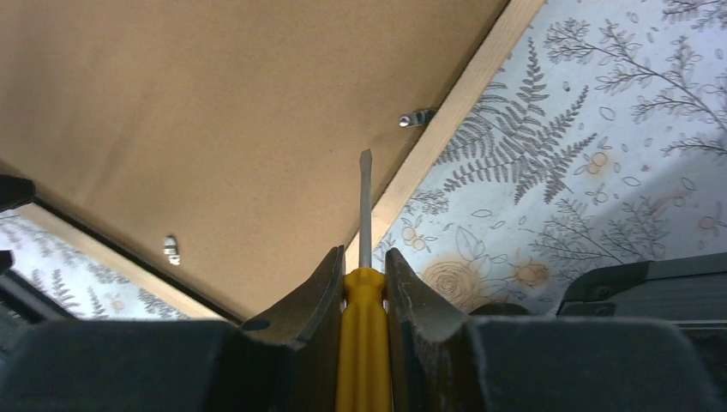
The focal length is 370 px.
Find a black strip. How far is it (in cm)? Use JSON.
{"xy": [62, 215], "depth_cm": 26.5}
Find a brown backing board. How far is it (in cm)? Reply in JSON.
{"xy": [195, 112], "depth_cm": 23.4}
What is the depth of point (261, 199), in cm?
24.8
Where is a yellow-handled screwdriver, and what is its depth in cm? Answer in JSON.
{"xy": [364, 377], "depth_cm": 9.6}
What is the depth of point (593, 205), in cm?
23.1
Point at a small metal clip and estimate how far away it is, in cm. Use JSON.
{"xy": [415, 119], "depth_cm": 22.1}
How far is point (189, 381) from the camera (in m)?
0.030
